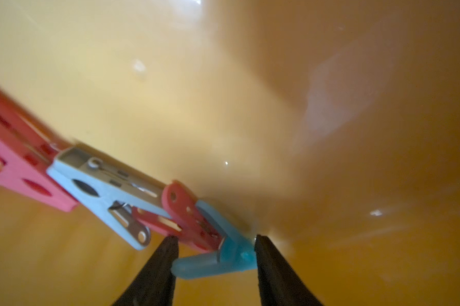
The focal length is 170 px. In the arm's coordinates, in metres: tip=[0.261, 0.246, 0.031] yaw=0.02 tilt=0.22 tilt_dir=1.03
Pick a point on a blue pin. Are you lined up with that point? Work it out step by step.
Blue pin: pixel (233, 254)
Spot straight below the gripper: (216, 241)
Error right in the image ≈ 0.008 m
Error up in the image ≈ -0.001 m
Image right, in the arm's axes = (cos(yaw), sin(yaw)) = (cos(0.02), sin(0.02)) = (1.000, 0.020)
Image up, in the arm's axes = (-sin(yaw), cos(yaw)) = (-0.020, 1.000)
Move = error right × image right + error up × image up = 0.008 × (1.000, 0.020) + (-0.001) × (-0.020, 1.000) = (0.008, -0.001) m
Goal = tip + move = (0.261, 0.246) + (0.008, -0.001) = (0.269, 0.245) m
Length of the move = √(0.008² + (-0.001)²) = 0.008 m
Lined up (within 0.02 m)? 0.008 < 0.02, so yes
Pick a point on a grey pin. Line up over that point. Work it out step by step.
Grey pin: pixel (99, 190)
Spot straight below the gripper: (216, 241)
Error right in the image ≈ -0.054 m
Error up in the image ≈ 0.036 m
Image right, in the arm's axes = (cos(yaw), sin(yaw)) = (cos(0.02), sin(0.02)) = (1.000, 0.020)
Image up, in the arm's axes = (-sin(yaw), cos(yaw)) = (-0.020, 1.000)
Move = error right × image right + error up × image up = -0.054 × (1.000, 0.020) + 0.036 × (-0.020, 1.000) = (-0.055, 0.035) m
Goal = tip + move = (0.261, 0.246) + (-0.055, 0.035) = (0.206, 0.281) m
Length of the move = √((-0.055)² + 0.035²) = 0.065 m
Already lined up (within 0.02 m)? 0.065 ≥ 0.02, so no
